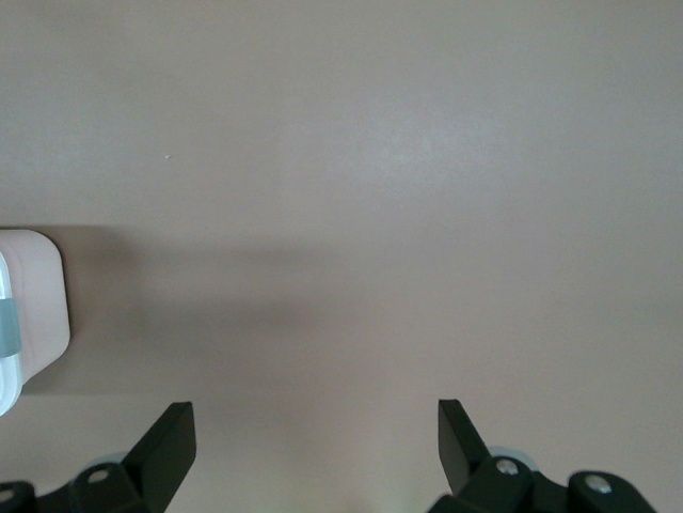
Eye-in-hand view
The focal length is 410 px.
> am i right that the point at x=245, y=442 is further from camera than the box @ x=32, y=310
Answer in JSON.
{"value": true}
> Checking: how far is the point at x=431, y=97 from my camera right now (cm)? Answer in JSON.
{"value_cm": 54.5}
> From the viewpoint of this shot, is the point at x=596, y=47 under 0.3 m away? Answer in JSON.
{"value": false}
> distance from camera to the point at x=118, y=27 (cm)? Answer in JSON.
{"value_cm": 53.4}
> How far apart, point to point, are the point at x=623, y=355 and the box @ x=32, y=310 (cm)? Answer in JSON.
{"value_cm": 81.0}
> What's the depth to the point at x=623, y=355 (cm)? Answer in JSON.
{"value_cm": 60.6}
